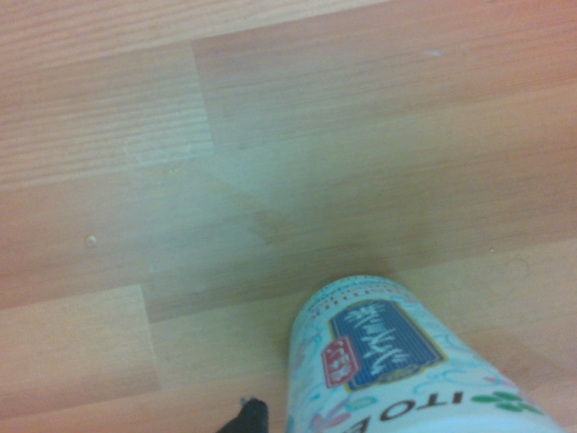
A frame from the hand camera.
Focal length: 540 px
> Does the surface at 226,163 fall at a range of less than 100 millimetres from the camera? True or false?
false
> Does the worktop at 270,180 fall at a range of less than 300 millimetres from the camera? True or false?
true
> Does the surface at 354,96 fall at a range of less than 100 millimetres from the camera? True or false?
false
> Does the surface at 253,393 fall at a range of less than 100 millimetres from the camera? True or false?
false
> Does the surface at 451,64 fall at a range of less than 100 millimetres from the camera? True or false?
false
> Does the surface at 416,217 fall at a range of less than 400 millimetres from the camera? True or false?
true
